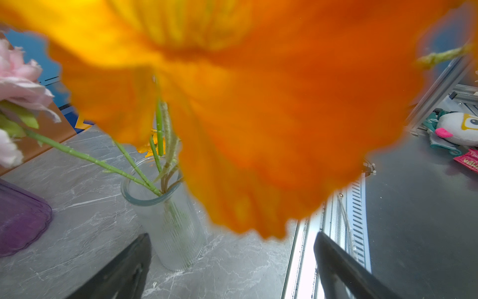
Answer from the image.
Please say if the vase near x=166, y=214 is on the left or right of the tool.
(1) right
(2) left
2
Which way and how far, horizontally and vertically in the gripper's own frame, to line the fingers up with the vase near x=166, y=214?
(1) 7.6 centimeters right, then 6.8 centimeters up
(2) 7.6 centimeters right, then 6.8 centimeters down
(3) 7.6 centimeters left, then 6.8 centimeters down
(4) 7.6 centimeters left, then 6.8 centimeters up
3
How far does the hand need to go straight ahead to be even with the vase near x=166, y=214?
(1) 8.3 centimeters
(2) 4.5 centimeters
1
